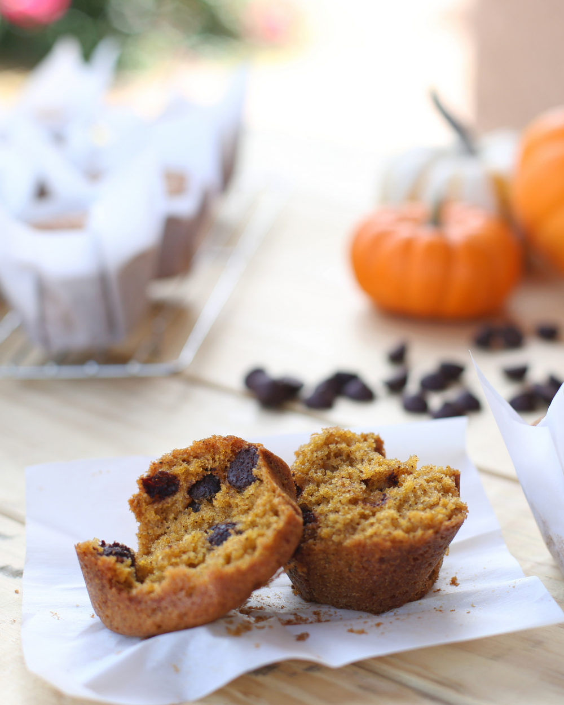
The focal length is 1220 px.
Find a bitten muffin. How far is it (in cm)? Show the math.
Location: (196, 539)
Edges: (101, 617), (285, 463)
Span in the image = sqrt((285 - 101)^2 + (617 - 463)^2) = 240 px
Physical span ≈ 6.4 cm
Depth = focal length * physical span / span in the image = 1220 * 6.4 / 240 = 32.5 cm
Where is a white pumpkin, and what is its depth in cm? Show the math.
Location: (454, 171)
Edges: (381, 183), (515, 159)
Span in the image = sqrt((515 - 381)^2 + (183 - 159)^2) = 136 px
Physical span ≈ 6.8 cm
Depth = focal length * physical span / span in the image = 1220 * 6.8 / 136 = 61.0 cm
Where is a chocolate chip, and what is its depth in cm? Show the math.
Location: (242, 468)
Edges: (234, 488), (251, 445)
Span in the image = sqrt((251 - 234)^2 + (488 - 445)^2) = 46 px
Physical span ≈ 1.3 cm
Depth = focal length * physical span / span in the image = 1220 * 1.3 / 46 = 34.5 cm
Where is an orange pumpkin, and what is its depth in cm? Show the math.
Location: (436, 261)
Edges: (352, 255), (521, 267)
Span in the image = sqrt((521 - 352)^2 + (267 - 255)^2) = 169 px
Physical span ≈ 7.4 cm
Depth = focal length * physical span / span in the image = 1220 * 7.4 / 169 = 53.4 cm
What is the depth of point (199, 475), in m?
0.340
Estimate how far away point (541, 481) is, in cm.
33.4
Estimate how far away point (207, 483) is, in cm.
33.9
